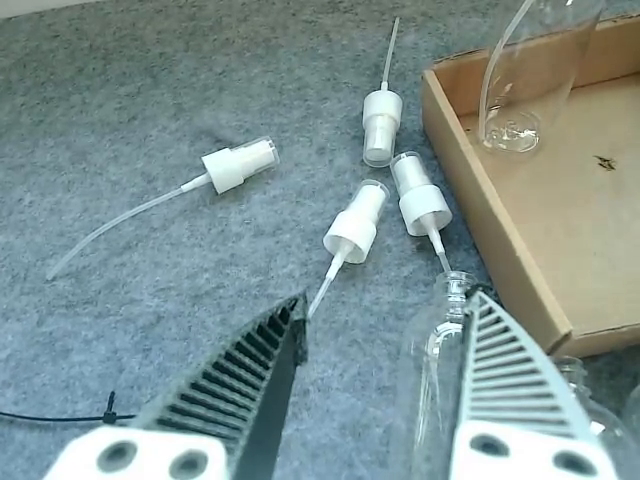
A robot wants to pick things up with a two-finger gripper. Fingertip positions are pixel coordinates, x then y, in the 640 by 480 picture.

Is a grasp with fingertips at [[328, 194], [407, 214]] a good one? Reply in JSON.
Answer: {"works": false, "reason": "blocked"}

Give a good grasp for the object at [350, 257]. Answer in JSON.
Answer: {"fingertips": [[309, 236], [393, 258]]}

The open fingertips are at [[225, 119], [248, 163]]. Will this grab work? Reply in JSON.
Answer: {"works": false, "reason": "finger_hits_object"}

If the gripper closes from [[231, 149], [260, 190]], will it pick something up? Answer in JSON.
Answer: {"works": true}

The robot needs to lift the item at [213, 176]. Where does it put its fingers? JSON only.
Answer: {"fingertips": [[218, 141], [260, 209]]}

